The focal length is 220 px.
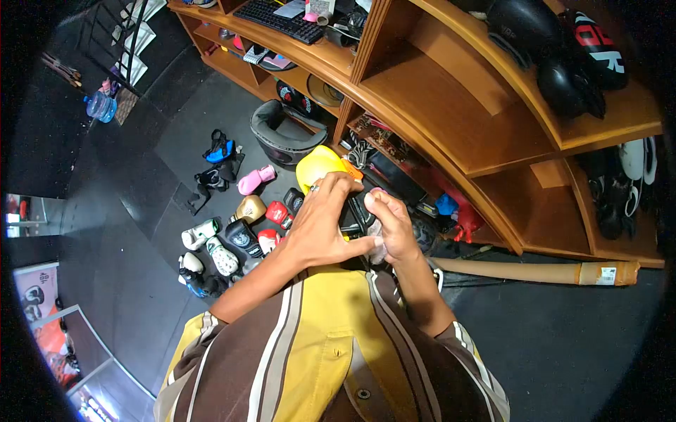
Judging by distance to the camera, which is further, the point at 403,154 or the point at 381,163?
the point at 381,163

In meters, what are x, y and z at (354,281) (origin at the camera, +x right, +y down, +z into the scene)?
(0.023, 0.131, 0.351)

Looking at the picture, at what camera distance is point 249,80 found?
1.267 metres

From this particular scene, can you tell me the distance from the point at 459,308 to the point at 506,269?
0.301 meters

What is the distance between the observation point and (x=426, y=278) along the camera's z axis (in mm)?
326

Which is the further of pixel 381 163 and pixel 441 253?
pixel 441 253

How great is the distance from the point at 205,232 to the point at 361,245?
4.452ft

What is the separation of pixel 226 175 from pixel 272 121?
1.557 ft

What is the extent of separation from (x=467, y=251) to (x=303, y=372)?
1.196 m

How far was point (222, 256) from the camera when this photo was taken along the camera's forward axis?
1.230m

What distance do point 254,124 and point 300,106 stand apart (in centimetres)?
31.2

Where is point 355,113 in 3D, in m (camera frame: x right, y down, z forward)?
(0.072, -0.450, 1.004)

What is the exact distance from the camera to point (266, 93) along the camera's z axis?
1.292 meters

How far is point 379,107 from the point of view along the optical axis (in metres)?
0.654

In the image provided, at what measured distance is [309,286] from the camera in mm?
329

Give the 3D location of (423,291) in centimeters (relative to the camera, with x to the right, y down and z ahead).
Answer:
(13.9, 14.6, 32.4)

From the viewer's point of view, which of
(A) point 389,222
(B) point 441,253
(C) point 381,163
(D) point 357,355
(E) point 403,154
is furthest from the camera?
(B) point 441,253

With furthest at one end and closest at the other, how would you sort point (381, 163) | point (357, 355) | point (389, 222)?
1. point (381, 163)
2. point (389, 222)
3. point (357, 355)

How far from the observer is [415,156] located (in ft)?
3.133

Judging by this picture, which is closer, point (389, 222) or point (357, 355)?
point (357, 355)

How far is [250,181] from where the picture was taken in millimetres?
1229

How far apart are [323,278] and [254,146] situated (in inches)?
51.87

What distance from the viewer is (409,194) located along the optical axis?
130.9 centimetres
